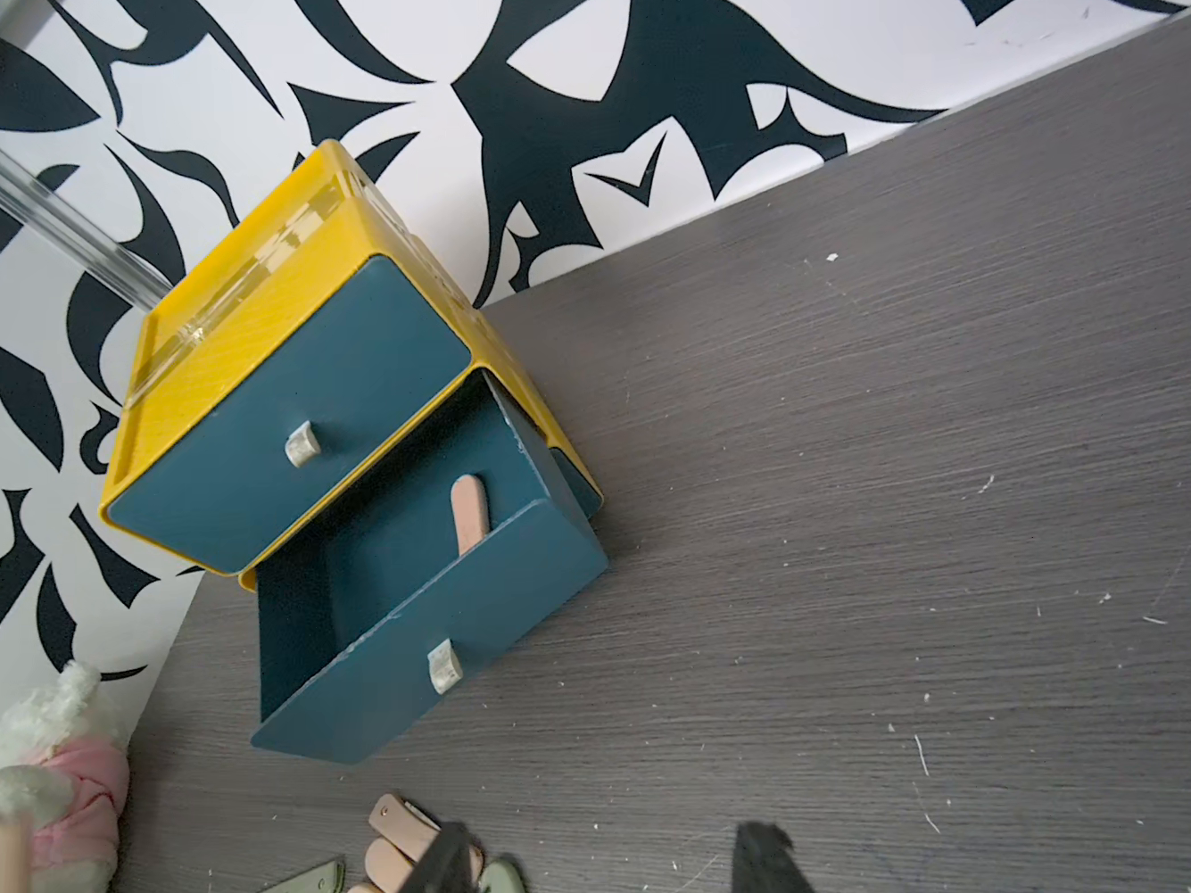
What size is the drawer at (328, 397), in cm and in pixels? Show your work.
True span ≈ 18.0 cm
Opposite edges: (169, 548), (428, 304)
Span in pixels = √((428 - 169)² + (548 - 304)²) = 356 px
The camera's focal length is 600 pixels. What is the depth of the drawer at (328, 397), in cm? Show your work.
Distance from the camera = focal length × true span / span in pixels = 600 × 18.0 / 356 = 30.3 cm
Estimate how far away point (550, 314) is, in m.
0.606
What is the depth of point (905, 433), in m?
0.353
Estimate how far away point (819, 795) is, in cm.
28.6
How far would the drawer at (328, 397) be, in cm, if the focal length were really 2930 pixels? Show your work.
Distance from the camera = focal length × true span / span in pixels = 2930 × 18.0 / 356 = 148.1 cm
